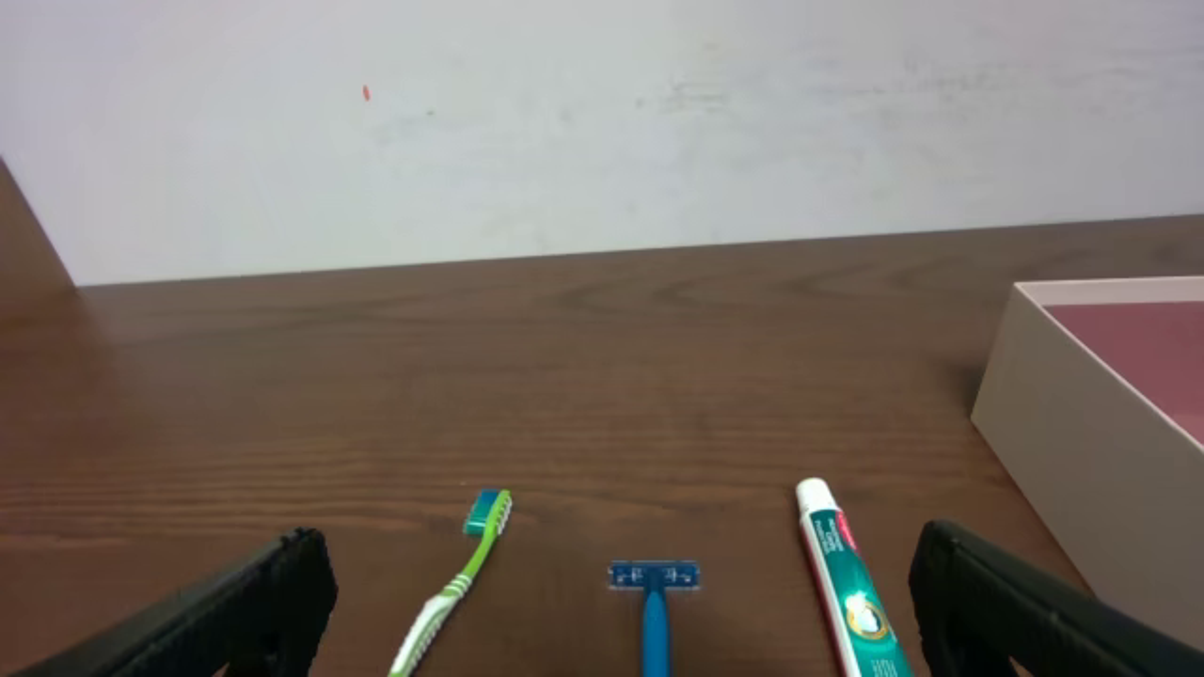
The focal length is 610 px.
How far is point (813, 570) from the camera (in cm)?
28.2
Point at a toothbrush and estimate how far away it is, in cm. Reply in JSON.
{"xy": [491, 508], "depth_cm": 32.0}
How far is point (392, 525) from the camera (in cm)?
32.5
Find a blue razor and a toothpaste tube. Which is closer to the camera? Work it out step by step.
Blue razor: at (653, 576), depth: about 27.9 cm
Toothpaste tube: at (862, 636), depth: about 23.5 cm
Comparison: 23.5 < 27.9
Answer: toothpaste tube
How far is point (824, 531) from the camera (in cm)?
27.6
